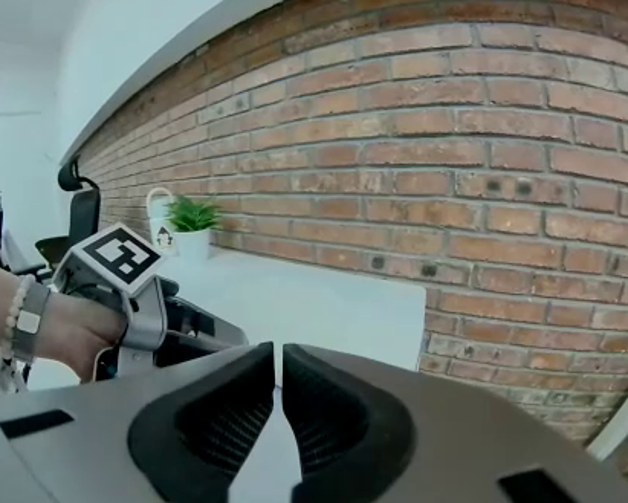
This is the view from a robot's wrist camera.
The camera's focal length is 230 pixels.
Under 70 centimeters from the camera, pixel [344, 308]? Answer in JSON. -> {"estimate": true}
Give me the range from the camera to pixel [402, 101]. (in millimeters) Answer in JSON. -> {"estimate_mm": 412}
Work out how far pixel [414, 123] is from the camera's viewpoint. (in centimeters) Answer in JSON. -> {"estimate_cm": 41.7}
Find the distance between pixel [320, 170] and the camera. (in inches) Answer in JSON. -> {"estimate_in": 21.0}
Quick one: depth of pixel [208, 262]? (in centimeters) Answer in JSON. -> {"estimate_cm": 64.0}
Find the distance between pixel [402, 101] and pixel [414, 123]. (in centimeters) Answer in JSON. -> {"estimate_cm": 5.2}
